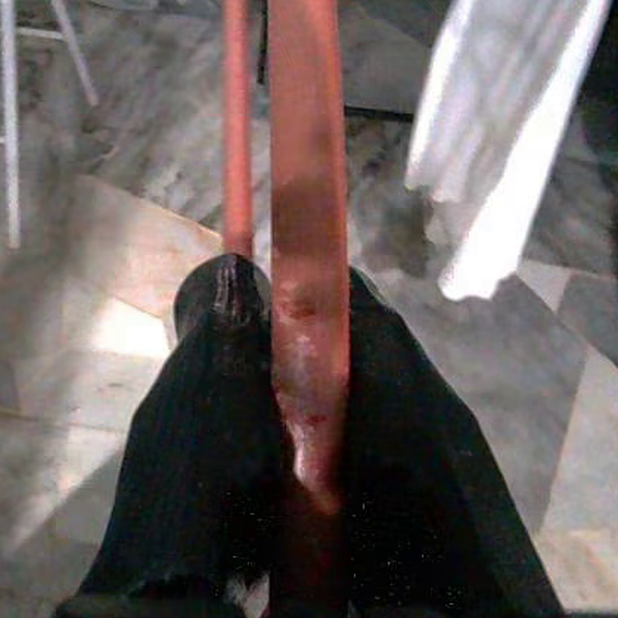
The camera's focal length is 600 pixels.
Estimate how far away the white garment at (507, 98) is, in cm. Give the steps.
Physical size ~ 15.7 cm
Opposite edges: (429, 71), (567, 120)
Size in the image = sqrt((567 - 429)**2 + (120 - 71)**2) = 146 px
Distance = focal length * physical size / size in the image = 600 * 15.7 / 146 = 64.5 cm
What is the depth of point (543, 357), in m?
0.894
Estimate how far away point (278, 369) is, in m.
0.066
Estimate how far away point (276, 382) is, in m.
0.066
